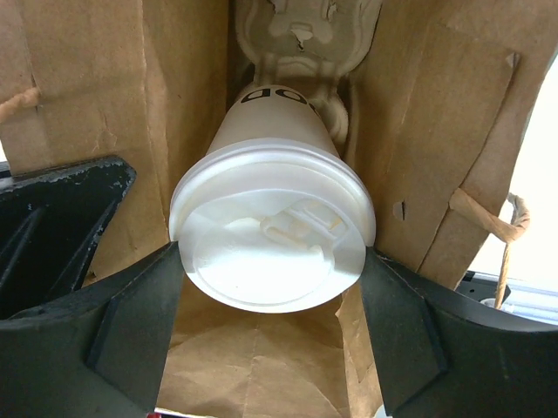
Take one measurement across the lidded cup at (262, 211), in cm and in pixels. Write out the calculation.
Actual size ≈ 7.5 cm
Edges: (182, 263), (341, 161)
Size in the image = √((341 - 182)² + (263 - 161)²) = 189 px
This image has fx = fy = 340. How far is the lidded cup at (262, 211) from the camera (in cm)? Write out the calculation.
Depth = focal length × actual size / size in the image = 340 × 7.5 / 189 = 13.5 cm
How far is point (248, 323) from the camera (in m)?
0.205
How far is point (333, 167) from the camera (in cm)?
13.1
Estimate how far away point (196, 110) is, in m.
0.183
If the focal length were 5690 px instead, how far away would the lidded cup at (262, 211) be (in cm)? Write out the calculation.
Depth = focal length × actual size / size in the image = 5690 × 7.5 / 189 = 225.8 cm
